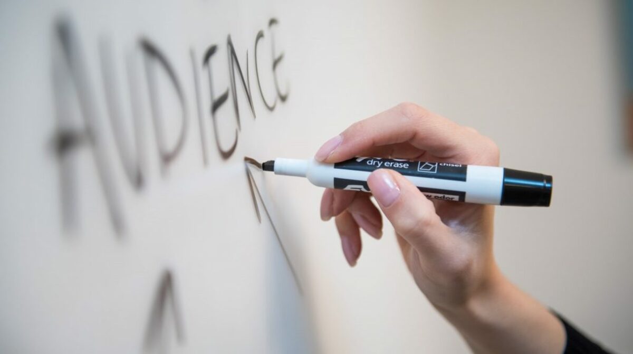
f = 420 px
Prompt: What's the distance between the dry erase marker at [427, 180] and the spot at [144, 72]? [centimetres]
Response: 11.4 centimetres

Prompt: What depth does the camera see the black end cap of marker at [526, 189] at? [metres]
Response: 0.171 metres

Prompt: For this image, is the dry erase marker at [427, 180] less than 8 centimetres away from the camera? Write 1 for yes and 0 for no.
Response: 0

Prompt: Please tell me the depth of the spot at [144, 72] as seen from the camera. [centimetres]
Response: 13.0 centimetres

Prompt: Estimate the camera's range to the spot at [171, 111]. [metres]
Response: 0.140 metres

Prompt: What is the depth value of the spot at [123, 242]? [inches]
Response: 4.8 inches

